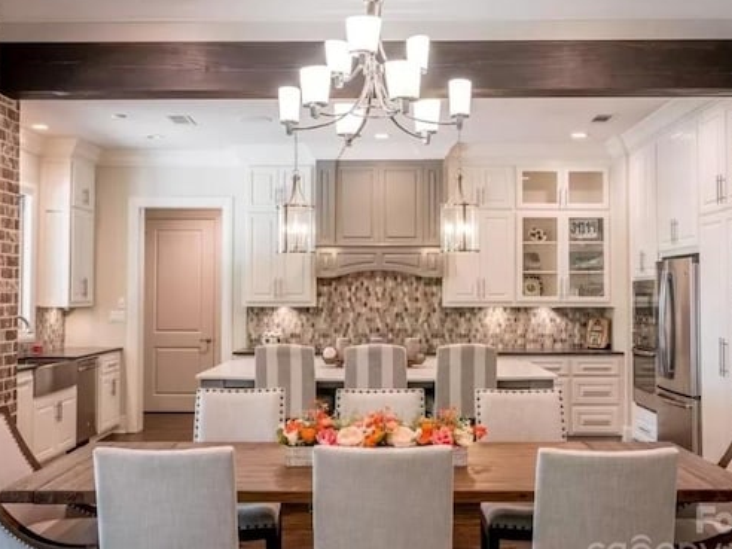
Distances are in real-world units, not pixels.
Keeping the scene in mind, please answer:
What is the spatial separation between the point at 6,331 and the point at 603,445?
324cm

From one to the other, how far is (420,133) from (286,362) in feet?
5.33

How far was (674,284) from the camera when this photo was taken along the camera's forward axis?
201 inches

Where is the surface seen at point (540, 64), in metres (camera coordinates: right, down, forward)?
(0.97, -1.16, 3.83)

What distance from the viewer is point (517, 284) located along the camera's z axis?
22.4 feet

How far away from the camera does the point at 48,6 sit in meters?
3.83

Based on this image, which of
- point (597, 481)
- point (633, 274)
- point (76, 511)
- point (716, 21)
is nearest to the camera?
point (597, 481)

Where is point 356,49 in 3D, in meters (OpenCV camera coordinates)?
(-0.04, -0.84, 2.58)

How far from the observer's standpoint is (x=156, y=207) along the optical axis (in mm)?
7081

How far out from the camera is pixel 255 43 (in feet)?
12.6

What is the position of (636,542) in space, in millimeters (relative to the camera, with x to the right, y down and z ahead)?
(807, 800, 2047)

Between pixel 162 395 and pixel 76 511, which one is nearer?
pixel 76 511

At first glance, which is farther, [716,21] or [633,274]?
[633,274]

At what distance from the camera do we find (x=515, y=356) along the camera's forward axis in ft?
21.4

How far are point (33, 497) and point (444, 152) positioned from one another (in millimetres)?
5157

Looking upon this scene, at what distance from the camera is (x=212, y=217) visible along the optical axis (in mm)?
7889

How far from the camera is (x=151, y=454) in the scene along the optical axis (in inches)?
80.7

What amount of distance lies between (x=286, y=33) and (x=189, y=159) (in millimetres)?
3503

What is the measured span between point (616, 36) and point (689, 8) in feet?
1.35

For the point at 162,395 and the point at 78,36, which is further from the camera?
the point at 162,395

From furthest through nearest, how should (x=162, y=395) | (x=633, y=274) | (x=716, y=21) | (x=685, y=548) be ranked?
(x=162, y=395), (x=633, y=274), (x=716, y=21), (x=685, y=548)

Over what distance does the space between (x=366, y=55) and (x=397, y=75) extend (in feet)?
0.55

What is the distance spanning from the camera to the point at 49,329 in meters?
6.61
